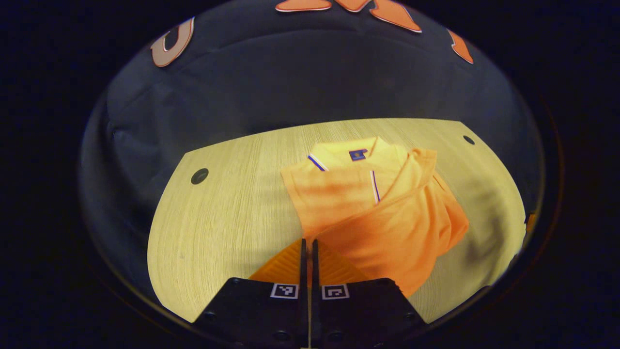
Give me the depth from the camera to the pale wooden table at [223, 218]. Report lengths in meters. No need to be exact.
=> That's 0.24 m.
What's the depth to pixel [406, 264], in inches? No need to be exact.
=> Somewhere near 6 in.
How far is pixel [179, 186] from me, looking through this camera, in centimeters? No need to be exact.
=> The depth is 32 cm.
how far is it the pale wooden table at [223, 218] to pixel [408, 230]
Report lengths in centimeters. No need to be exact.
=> That's roughly 31 cm.
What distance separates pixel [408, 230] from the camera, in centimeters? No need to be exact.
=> Maybe 18 cm.
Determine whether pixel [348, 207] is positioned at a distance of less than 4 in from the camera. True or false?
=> false
